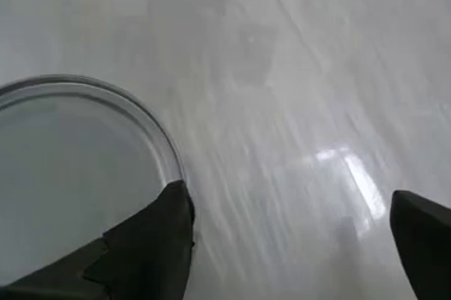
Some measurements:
Question: What advance is still needed to bring the fingertips level with the can at (13, 184)?
Answer: approx. 1.8 cm

Question: Find the left/right offset of the can at (13, 184) relative to the tips of the gripper.
Answer: left by 9.1 cm

